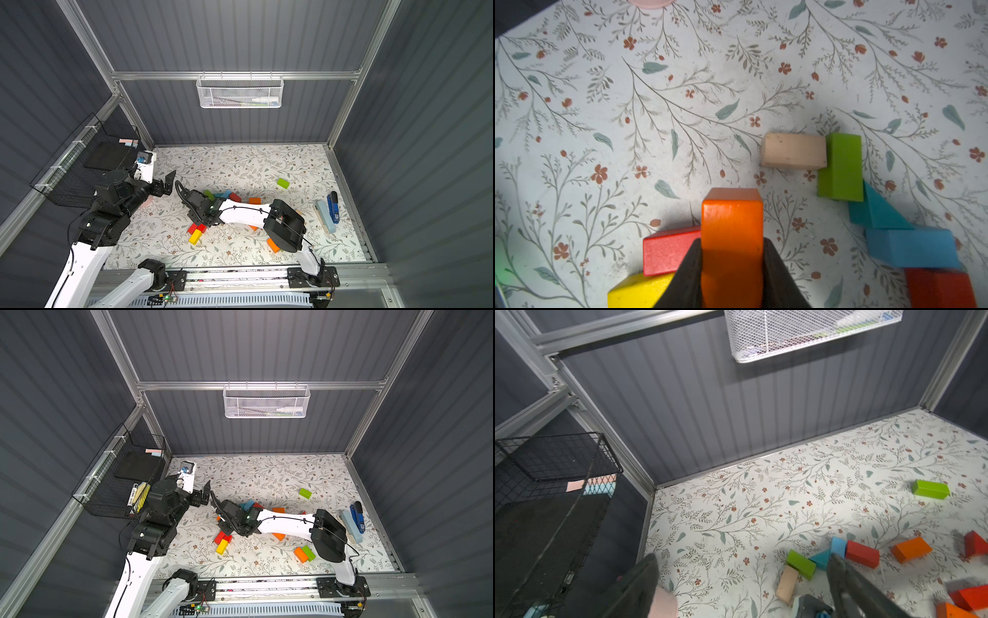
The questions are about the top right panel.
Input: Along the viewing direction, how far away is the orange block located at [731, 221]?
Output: 7.8 centimetres
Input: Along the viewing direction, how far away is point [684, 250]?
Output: 14.8 centimetres
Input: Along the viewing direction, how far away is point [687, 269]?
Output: 6.6 centimetres
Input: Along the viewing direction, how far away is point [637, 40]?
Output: 23.0 centimetres
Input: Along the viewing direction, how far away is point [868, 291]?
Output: 16.7 centimetres
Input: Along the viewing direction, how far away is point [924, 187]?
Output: 18.9 centimetres
